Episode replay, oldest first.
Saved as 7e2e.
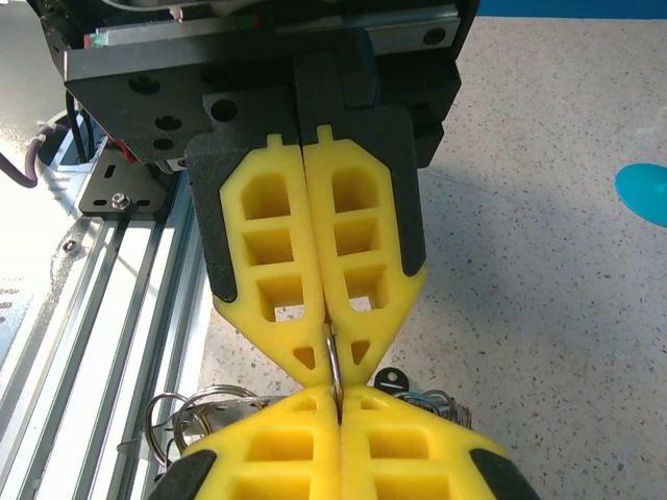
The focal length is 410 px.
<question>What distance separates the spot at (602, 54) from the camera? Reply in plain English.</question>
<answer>It's roughly 19.0 in from the lens.</answer>
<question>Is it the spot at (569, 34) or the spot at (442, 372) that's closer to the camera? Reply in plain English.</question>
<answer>The spot at (442, 372) sits closer.</answer>
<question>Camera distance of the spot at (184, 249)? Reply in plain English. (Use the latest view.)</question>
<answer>Its depth is about 12.6 in.</answer>
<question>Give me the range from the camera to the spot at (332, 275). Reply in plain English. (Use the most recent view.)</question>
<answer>Maybe 3.7 in.</answer>
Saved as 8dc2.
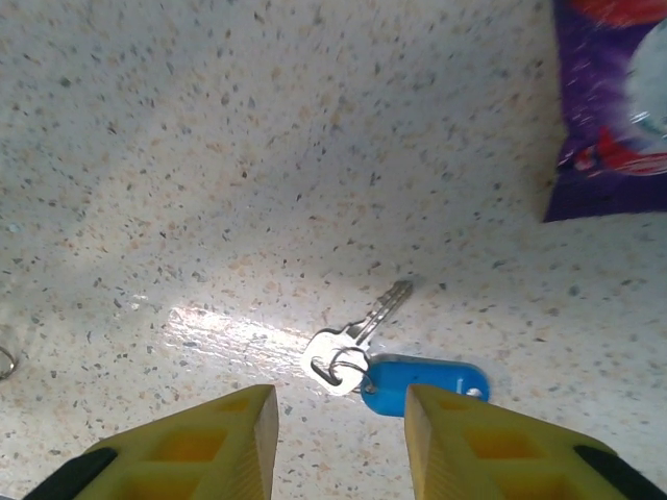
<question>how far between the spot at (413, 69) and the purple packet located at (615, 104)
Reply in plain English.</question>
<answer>Approximately 2.4 in.</answer>
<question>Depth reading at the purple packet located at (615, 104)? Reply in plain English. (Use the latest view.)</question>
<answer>Looks like 4.4 in.</answer>
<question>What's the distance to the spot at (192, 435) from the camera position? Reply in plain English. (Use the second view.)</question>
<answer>About 2.8 in.</answer>
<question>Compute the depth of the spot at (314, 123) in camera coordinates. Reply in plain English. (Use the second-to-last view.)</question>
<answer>Roughly 3.7 in from the viewpoint.</answer>
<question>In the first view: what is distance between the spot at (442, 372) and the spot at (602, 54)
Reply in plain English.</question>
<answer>My estimate is 18.0 in.</answer>
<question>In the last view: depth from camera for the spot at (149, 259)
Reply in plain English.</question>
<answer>It's 6.3 in away.</answer>
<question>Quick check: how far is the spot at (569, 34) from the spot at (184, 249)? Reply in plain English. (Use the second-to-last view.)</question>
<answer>I get 20.8 in.</answer>
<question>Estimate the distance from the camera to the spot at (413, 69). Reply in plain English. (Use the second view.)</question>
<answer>It's about 5.5 in away.</answer>
